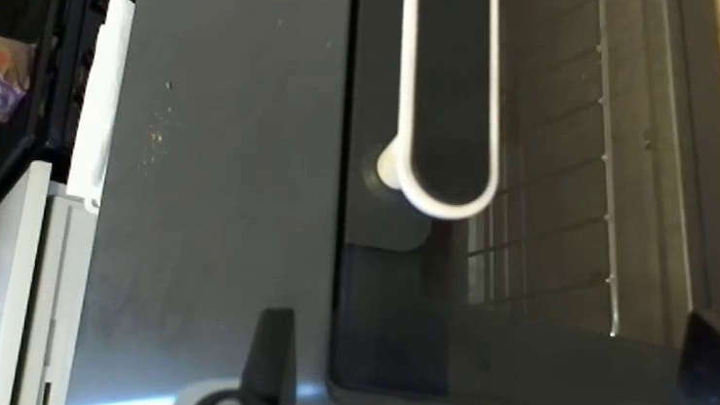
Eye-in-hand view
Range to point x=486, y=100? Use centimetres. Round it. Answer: 18 cm.
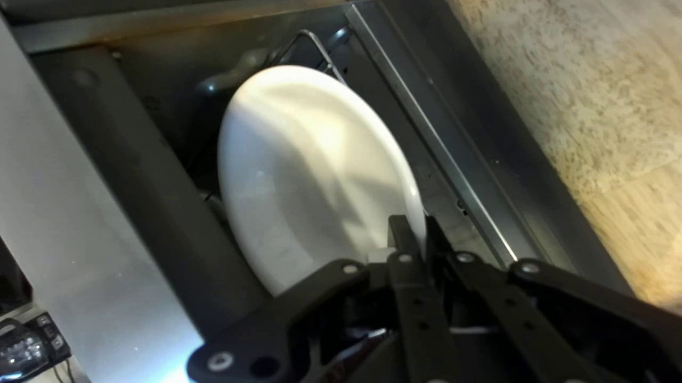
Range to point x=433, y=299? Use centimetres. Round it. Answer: 10 cm.
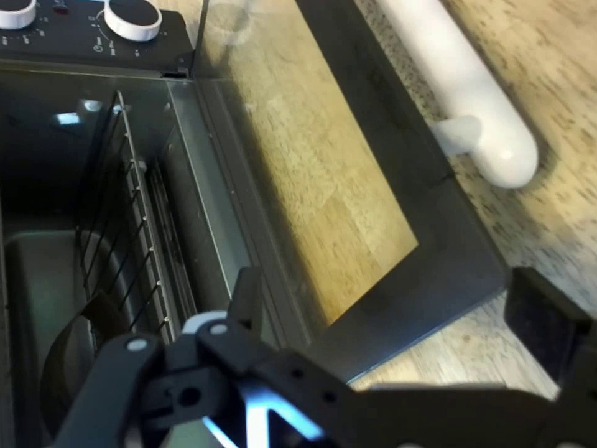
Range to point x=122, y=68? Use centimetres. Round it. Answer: 36 cm.
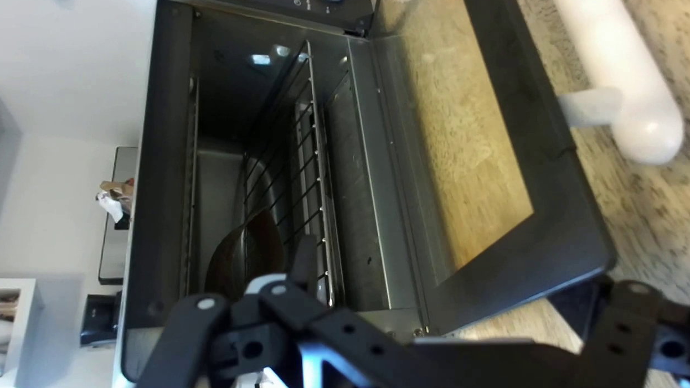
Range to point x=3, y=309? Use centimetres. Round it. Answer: 151 cm.
